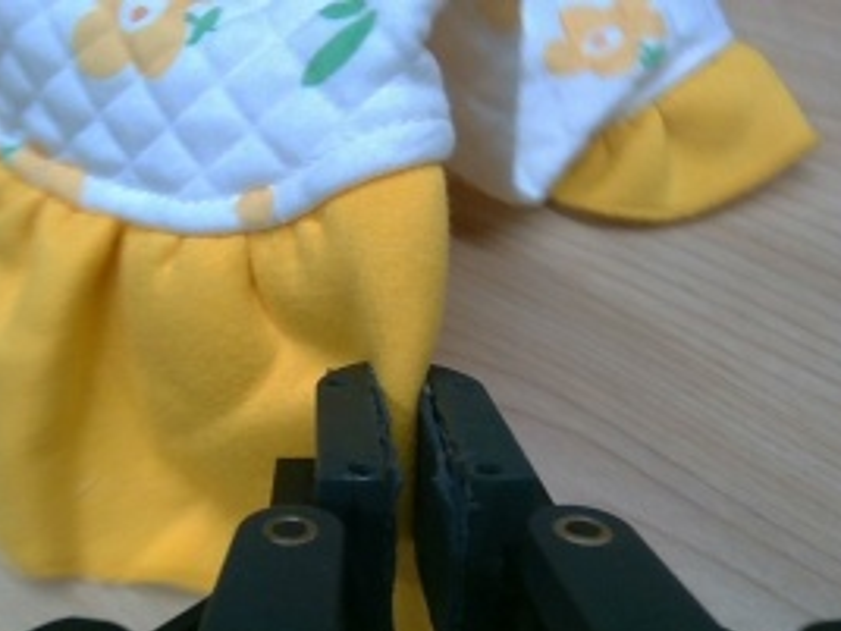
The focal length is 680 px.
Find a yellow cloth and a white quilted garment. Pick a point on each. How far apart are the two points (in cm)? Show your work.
Yellow cloth: pixel (698, 149), depth ≈ 16.2 cm
White quilted garment: pixel (199, 114), depth ≈ 12.3 cm
Gap across the image ≈ 11.1 cm
Depth gap = 16.2 - 12.3 = 3.9 cm
Total distance = √(gap across the image² + depth gap²) = √(11.1² + 3.9²) = 11.8 cm
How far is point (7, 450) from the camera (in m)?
0.115
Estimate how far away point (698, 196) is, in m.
0.161
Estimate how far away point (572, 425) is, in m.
0.143
